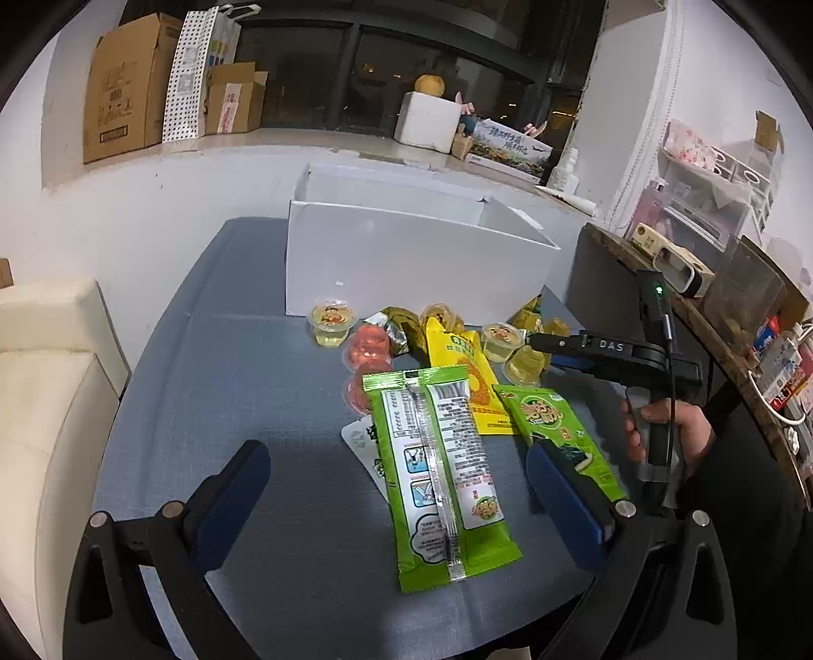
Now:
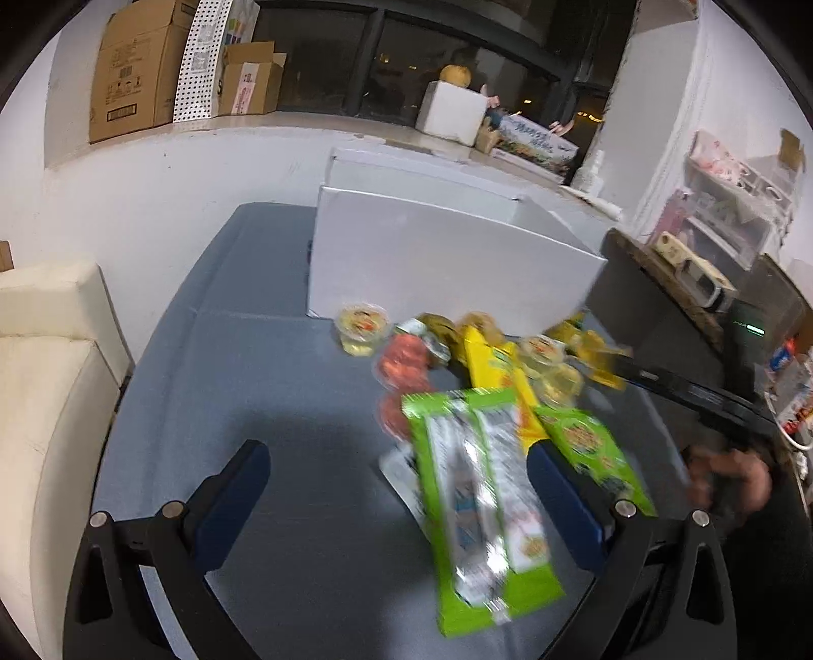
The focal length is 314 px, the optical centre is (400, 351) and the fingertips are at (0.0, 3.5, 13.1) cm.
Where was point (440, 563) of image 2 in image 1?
[397, 521]
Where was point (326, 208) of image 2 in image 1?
[296, 220]
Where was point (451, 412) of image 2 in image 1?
[406, 387]
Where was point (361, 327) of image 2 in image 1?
[330, 320]
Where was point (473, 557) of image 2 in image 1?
[428, 517]
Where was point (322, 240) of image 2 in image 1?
[294, 249]
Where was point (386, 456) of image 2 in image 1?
[350, 429]
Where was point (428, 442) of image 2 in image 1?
[384, 413]
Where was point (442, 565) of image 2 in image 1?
[399, 522]
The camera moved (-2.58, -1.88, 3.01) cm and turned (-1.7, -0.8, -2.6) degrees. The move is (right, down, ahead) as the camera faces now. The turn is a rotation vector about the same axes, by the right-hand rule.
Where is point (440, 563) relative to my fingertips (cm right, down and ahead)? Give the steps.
Match in image 1: (397, 521)
Lens distortion: too large to triangulate
Estimated depth ≈ 14.3 cm
Right of the camera ≈ 2.2 cm
Down from the camera ≈ 11.7 cm
Offset = (right, down, depth) − fingertips = (2.2, 11.7, 14.3) − (0.0, 3.5, 13.1) = (2.2, 8.2, 1.2) cm
Between the fingers? no
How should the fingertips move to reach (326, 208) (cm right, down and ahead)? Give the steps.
Match in image 1: (296, 220)
Lens distortion: too large to triangulate
Estimated depth ≈ 20.2 cm
Right of the camera ≈ -5.2 cm
Down from the camera ≈ -10.2 cm
Offset = (right, down, depth) − fingertips = (-5.2, -10.2, 20.2) − (0.0, 3.5, 13.1) = (-5.2, -13.7, 7.1) cm
Between the fingers? no
